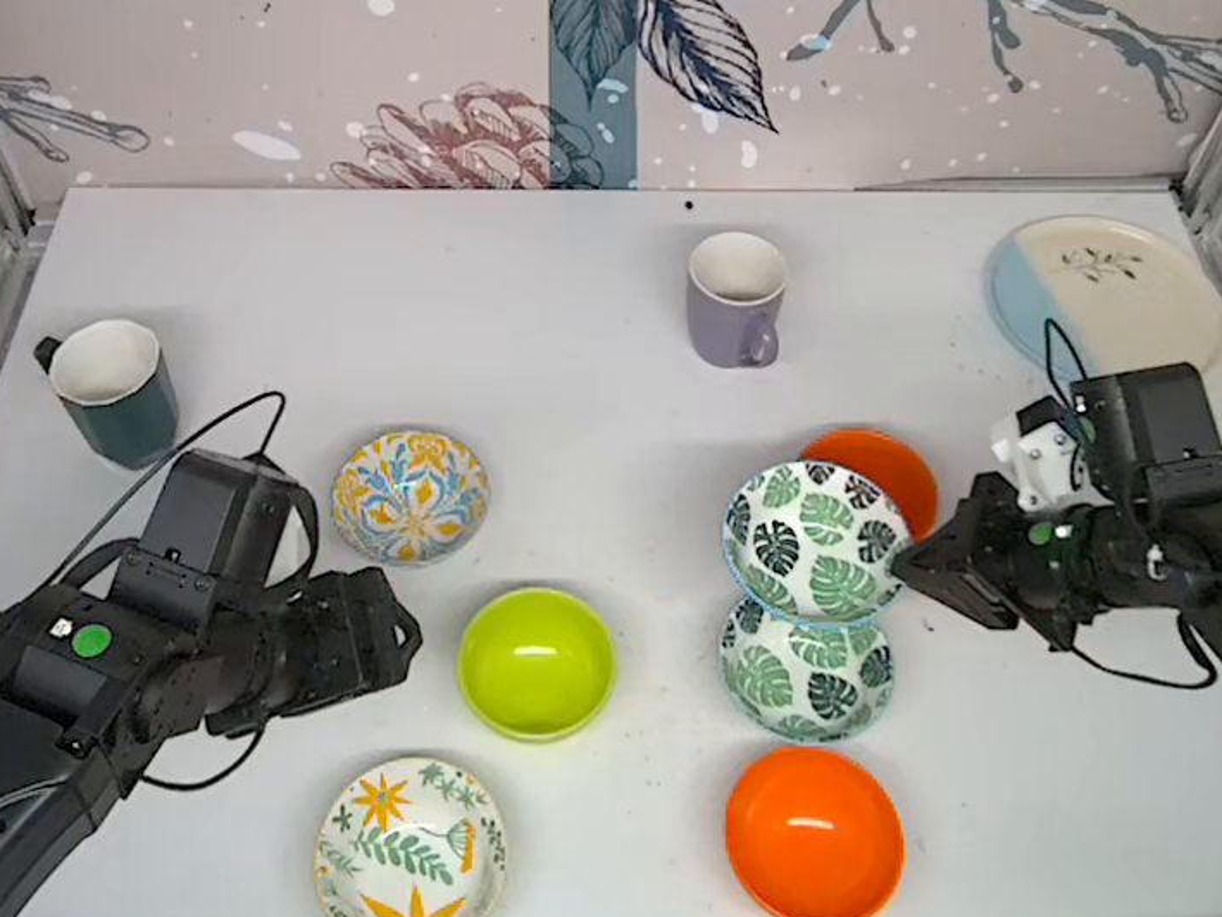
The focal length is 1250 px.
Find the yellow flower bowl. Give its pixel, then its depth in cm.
(412, 857), 82.9 cm
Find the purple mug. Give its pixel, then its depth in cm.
(738, 278), 109.6 cm
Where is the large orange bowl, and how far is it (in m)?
(814, 835), 0.825 m
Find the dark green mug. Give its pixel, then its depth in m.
(109, 376), 1.024 m
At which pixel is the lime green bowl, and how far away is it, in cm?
(536, 667), 90.0 cm
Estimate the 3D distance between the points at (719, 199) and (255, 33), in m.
0.469
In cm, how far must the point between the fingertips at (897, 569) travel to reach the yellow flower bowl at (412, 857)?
37.1
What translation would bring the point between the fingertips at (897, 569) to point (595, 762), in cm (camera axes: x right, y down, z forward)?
-19.3, 15.0, 6.8
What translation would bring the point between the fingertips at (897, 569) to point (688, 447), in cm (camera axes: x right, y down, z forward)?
-10.8, -5.3, 23.6
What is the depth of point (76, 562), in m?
0.588
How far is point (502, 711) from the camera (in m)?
0.880
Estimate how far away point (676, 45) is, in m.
1.178
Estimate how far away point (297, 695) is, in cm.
67.7
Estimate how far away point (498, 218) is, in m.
1.254
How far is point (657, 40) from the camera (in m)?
1.174
